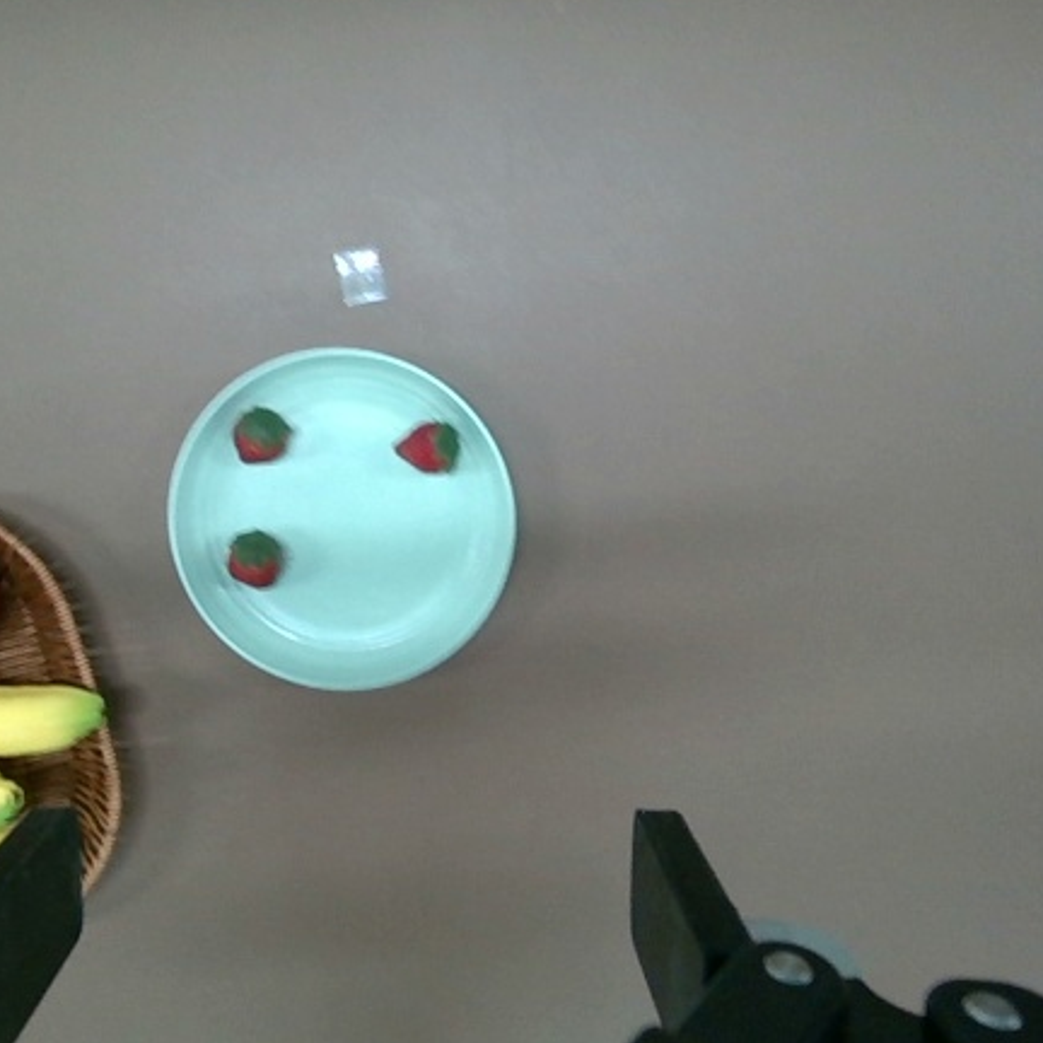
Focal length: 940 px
The way the small pale scrap must go, vertically in the frame, to land at the strawberry near column 428, row 447 is down.
Toward the brown wicker basket near column 32, row 645, the small pale scrap must move in the image in this vertical direction: down.
Carrying the brown wicker basket near column 32, row 645 to the strawberry near column 428, row 447 means a horizontal move to the right in the frame.
With respect to the brown wicker basket near column 32, row 645, the pale mint plate near column 392, row 580 is positioned to the right in the frame.
